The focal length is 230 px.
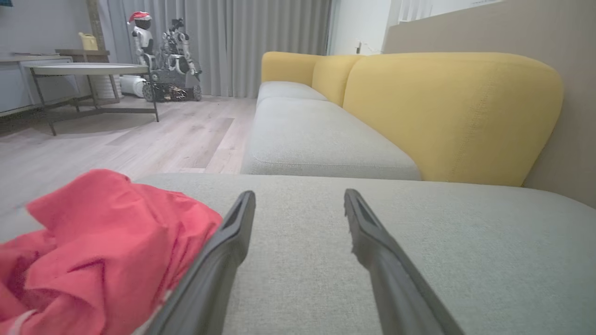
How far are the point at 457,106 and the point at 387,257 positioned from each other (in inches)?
29.27

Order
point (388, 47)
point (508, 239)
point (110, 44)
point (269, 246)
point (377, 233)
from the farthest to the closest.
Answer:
point (110, 44) → point (388, 47) → point (508, 239) → point (269, 246) → point (377, 233)

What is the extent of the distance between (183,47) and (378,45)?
2392 millimetres

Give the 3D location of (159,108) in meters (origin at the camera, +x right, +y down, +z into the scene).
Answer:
(-1.512, -0.761, 2.459)

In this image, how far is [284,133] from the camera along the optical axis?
0.780 m

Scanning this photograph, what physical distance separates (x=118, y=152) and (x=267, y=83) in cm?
155.6

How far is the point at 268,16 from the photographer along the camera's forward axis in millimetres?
3139

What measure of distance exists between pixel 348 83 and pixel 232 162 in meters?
0.932

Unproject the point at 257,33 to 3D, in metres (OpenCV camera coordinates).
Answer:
(-0.578, -2.070, 3.219)

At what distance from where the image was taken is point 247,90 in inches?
139.42

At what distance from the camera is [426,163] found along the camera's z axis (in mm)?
748

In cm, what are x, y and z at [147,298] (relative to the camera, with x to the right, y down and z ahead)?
(-9.9, 7.9, 14.5)

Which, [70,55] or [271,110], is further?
[70,55]

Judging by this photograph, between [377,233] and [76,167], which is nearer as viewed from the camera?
[377,233]

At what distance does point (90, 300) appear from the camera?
119 millimetres

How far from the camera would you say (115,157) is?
130.2cm

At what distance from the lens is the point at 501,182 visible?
685mm

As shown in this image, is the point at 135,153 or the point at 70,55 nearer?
the point at 135,153

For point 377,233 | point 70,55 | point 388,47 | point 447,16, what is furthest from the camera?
point 70,55

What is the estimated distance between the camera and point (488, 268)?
278mm

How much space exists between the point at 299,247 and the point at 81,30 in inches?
146.21

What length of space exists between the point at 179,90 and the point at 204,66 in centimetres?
71.2

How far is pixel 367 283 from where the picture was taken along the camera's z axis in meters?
0.249
